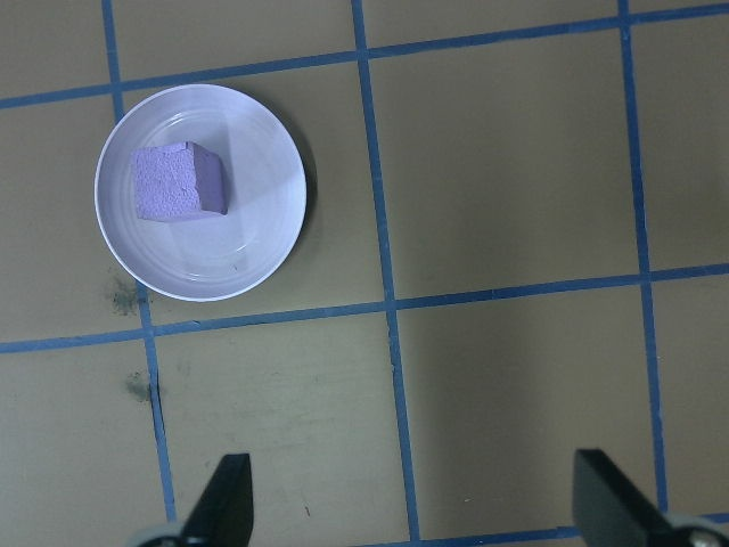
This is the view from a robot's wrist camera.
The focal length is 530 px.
Prompt: Point to the purple block, then give the depth in centimeters. Don't guess: give null if it isn't shown.
Response: (177, 182), 44.5cm

Prompt: Does the gap between the lens and the spot at pixel (49, 403) exceed 80cm? Answer yes or no.
Response: No.

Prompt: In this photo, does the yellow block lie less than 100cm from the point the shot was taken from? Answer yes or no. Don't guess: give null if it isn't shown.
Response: null

